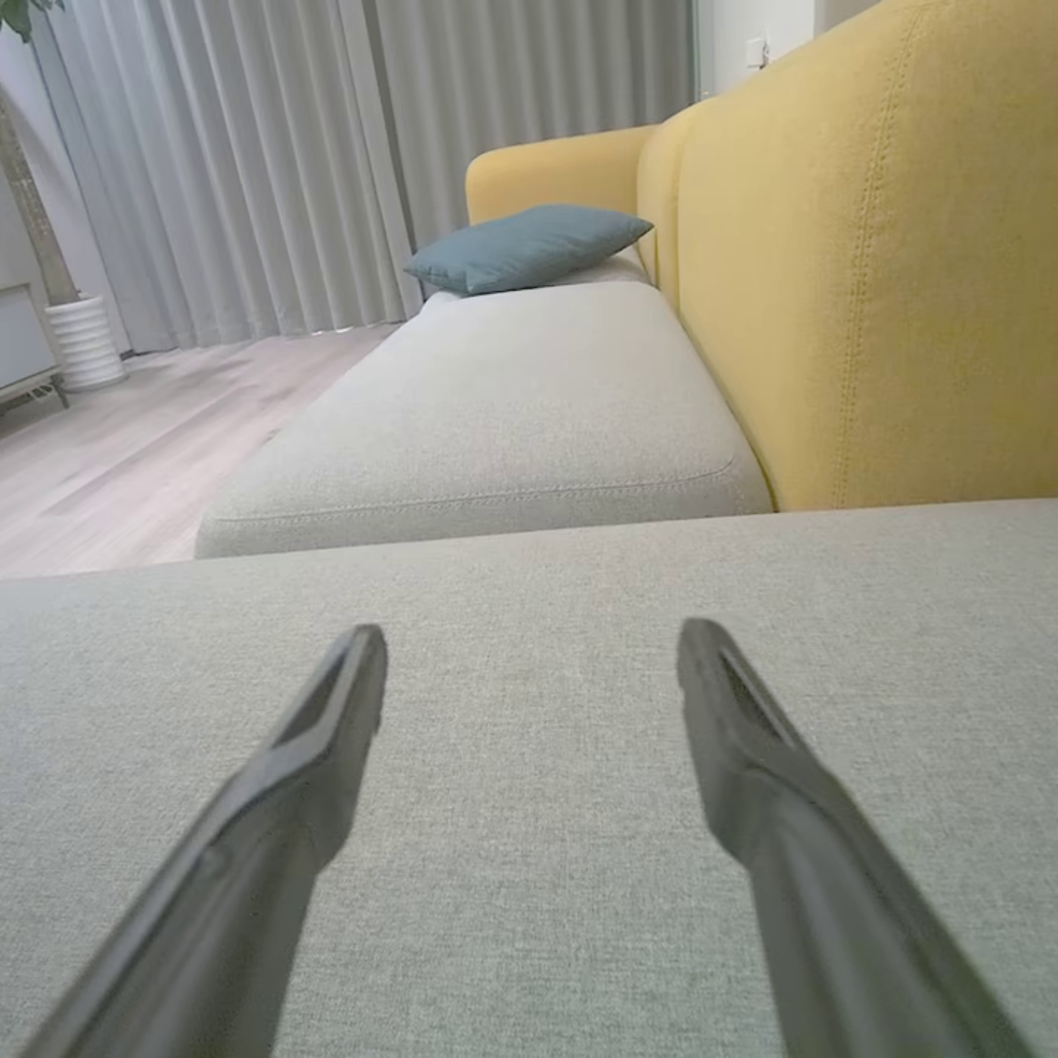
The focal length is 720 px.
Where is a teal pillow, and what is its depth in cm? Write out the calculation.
Position in the image: (529, 247)
Edges: (423, 280), (635, 216)
Span in the image = √((635 − 423)² + (280 − 216)²) = 221 px
Real span ≈ 53.6 cm
Depth = focal length × real span / span in the image = 720 × 53.6 / 221 = 174.6 cm
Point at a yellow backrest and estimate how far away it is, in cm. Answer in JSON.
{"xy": [986, 193], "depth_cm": 45.4}
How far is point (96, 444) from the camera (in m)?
2.38
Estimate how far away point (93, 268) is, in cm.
365.2
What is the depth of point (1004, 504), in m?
0.46
